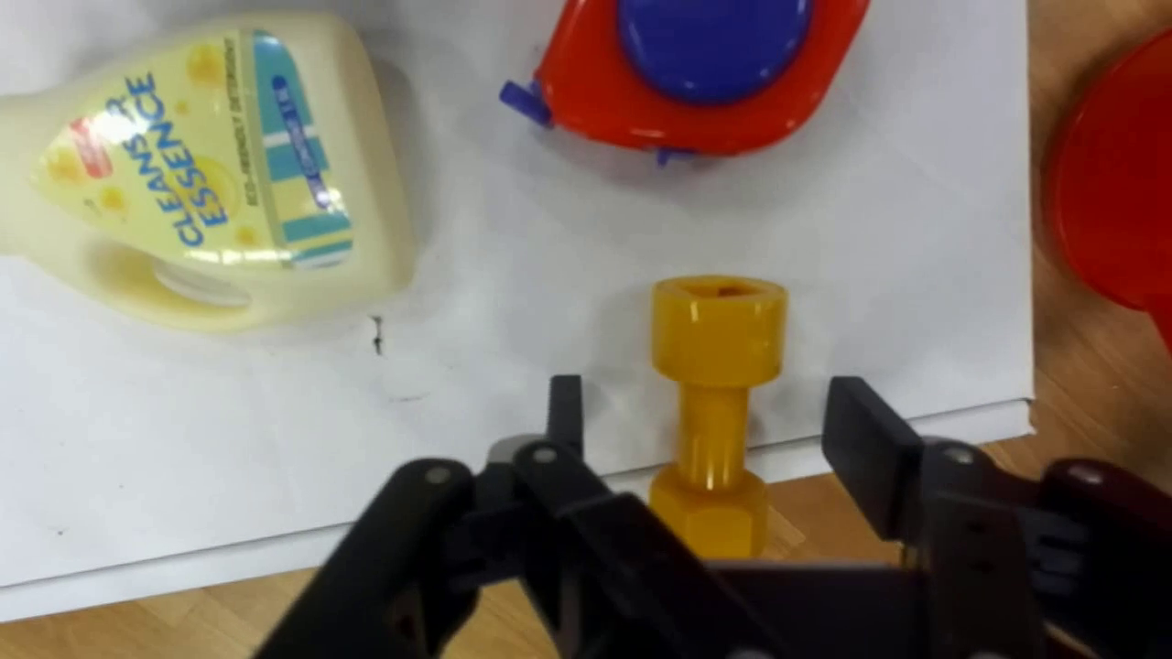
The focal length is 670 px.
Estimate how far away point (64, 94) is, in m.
0.129
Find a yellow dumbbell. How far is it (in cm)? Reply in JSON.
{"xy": [718, 314], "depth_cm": 13.9}
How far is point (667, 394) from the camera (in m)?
0.172
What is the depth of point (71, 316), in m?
0.166
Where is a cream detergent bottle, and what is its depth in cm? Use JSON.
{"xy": [201, 189], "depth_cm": 12.7}
